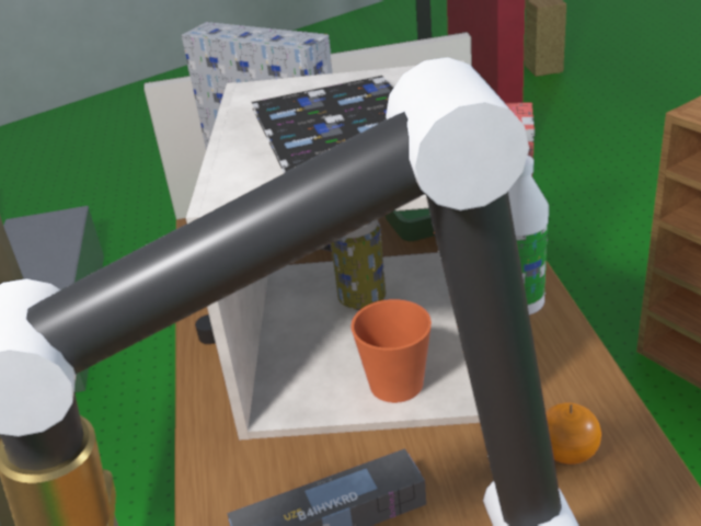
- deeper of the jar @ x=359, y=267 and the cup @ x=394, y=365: The jar
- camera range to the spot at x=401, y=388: 0.903m
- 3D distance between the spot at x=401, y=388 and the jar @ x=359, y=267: 0.181m
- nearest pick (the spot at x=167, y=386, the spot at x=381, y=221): The spot at x=381, y=221
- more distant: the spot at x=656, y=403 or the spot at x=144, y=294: The spot at x=656, y=403
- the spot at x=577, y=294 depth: 2.481m
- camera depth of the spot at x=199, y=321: 1.056m
